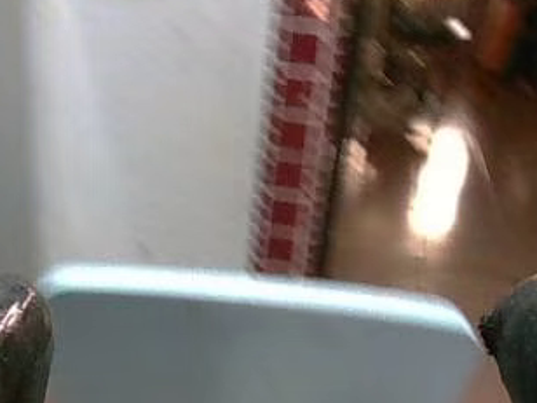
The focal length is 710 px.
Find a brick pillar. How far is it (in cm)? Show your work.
Position in the image: (299, 150)
Edges: (275, 64), (339, 70)
Span in the image = sqrt((339 - 275)**2 + (70 - 64)**2) = 64 px
Real span ~ 7.5 cm
Depth = focal length * real span / span in the image = 710 * 7.5 / 64 = 83.2 cm
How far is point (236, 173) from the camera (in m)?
0.899
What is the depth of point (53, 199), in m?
0.972
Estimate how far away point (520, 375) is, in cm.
9.6
